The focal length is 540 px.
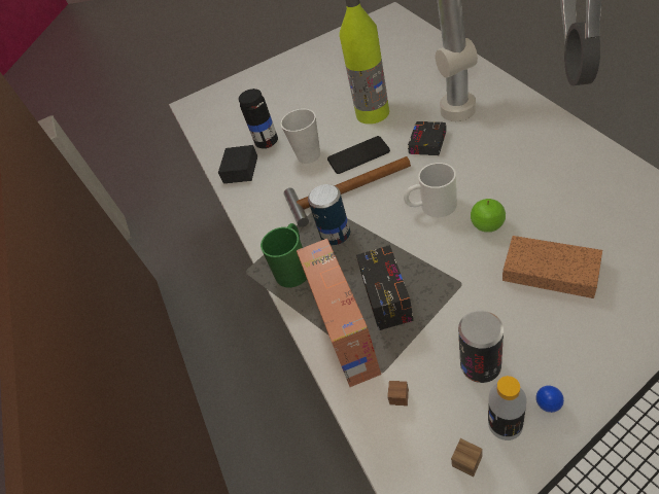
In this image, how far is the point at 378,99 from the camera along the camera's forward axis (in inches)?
52.75

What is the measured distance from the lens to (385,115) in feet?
4.55

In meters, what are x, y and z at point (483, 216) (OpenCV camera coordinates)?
(0.297, -0.059, 1.046)

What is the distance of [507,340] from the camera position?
92.8 centimetres

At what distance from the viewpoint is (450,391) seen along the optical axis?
2.922ft

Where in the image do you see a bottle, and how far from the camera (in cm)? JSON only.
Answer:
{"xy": [507, 409], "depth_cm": 75.1}

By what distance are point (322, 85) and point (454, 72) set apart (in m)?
0.45

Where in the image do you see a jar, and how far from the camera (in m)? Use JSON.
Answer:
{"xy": [257, 118], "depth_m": 1.339}

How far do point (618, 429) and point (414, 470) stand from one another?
11.83 inches

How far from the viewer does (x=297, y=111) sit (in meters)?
1.31

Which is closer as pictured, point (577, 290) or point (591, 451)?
point (591, 451)

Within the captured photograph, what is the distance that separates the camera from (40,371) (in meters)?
0.79

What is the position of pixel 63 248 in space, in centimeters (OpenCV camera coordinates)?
(-58.0, 0.3, 118.4)

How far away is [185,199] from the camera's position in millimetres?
2380

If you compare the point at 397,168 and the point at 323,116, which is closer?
the point at 397,168

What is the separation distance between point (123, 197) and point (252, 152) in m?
1.35

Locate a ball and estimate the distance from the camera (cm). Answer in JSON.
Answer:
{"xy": [550, 398], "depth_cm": 81.2}

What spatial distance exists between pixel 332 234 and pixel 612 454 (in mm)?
616

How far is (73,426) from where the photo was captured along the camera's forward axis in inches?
31.73

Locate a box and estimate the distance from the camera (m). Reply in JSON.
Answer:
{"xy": [426, 138], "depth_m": 1.266}
